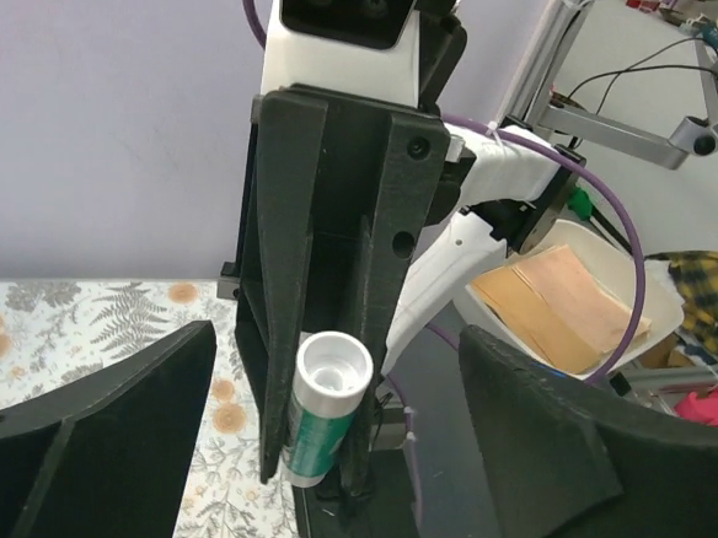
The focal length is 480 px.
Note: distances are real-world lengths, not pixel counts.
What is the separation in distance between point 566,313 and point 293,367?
79.8 cm

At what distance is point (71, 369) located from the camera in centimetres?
56.8

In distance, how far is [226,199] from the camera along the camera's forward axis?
2.200 feet

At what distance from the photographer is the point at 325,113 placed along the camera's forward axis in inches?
6.22

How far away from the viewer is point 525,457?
9.8cm

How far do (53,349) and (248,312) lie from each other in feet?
1.691

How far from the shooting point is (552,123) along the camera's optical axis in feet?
2.215

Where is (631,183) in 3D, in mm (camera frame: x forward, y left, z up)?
(2505, -1390, 436)

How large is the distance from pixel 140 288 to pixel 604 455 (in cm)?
70.8

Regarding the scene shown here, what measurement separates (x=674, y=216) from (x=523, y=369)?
2675 mm

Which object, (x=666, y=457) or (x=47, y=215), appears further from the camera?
(x=47, y=215)

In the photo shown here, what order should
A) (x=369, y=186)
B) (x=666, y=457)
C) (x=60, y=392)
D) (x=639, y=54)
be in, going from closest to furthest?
1. (x=666, y=457)
2. (x=60, y=392)
3. (x=369, y=186)
4. (x=639, y=54)

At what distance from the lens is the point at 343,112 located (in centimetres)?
16.8

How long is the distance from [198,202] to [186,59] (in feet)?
0.638

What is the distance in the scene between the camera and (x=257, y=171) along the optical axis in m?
0.159

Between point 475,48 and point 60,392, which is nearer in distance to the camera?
point 60,392

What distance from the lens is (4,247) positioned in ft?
2.096

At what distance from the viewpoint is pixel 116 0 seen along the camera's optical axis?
18.90 inches

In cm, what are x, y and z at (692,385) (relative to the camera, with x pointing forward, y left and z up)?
(83.7, -57.1, -19.9)

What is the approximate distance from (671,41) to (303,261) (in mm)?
2907

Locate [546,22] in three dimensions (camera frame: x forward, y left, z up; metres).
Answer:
(0.597, -0.229, 0.302)

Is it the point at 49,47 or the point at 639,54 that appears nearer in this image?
the point at 49,47

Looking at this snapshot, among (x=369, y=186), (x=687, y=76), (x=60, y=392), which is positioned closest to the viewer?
(x=60, y=392)
